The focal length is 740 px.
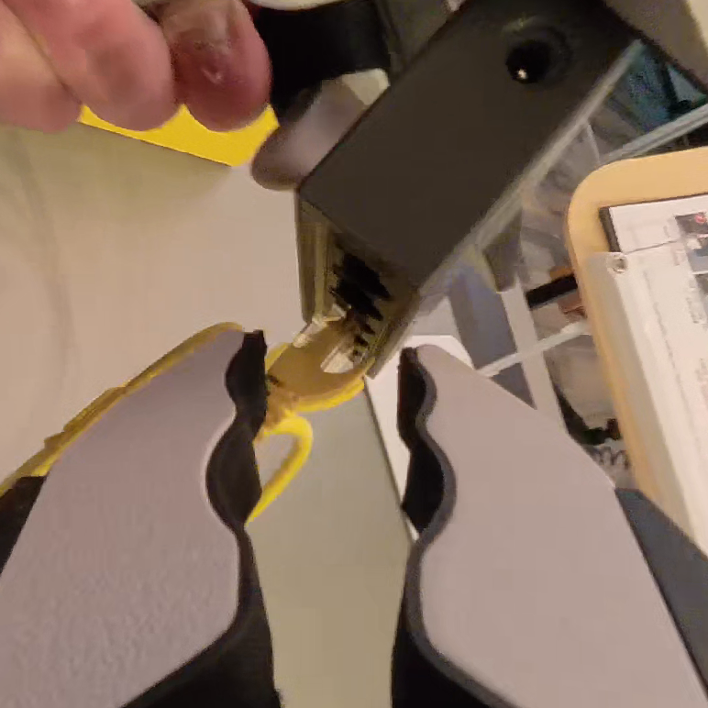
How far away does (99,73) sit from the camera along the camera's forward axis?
0.150 metres

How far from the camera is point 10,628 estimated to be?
0.228ft

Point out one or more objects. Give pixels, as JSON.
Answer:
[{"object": "yellow ethernet cord", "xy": [302, 438]}]

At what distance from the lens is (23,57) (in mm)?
143

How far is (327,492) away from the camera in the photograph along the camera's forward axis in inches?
17.85

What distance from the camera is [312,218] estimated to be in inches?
4.25

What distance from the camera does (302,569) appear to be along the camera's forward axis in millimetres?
412

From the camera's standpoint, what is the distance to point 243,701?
0.240ft
